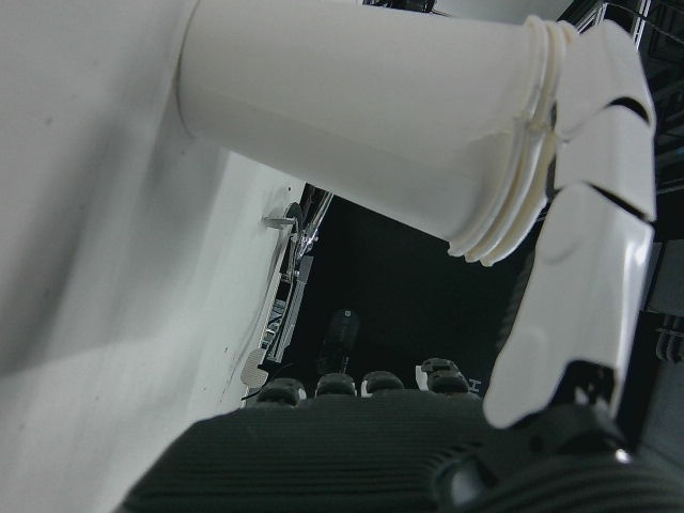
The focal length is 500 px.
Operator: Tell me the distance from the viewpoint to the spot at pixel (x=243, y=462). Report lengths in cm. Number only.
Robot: 8.1
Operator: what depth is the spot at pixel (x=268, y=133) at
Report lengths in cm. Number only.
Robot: 16.1
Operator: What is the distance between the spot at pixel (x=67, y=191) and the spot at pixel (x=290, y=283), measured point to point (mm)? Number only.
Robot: 396
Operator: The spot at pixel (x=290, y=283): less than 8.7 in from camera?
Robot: nope
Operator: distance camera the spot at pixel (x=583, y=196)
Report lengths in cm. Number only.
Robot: 8.1
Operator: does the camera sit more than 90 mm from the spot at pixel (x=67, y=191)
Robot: yep
